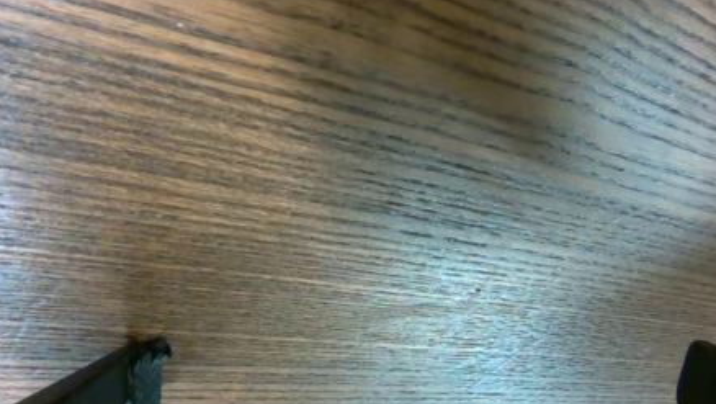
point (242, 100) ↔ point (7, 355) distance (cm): 6.2
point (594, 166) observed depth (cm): 10.4
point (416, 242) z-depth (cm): 10.5
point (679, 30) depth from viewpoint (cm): 9.1
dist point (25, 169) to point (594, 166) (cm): 9.9
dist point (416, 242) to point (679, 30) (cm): 6.4
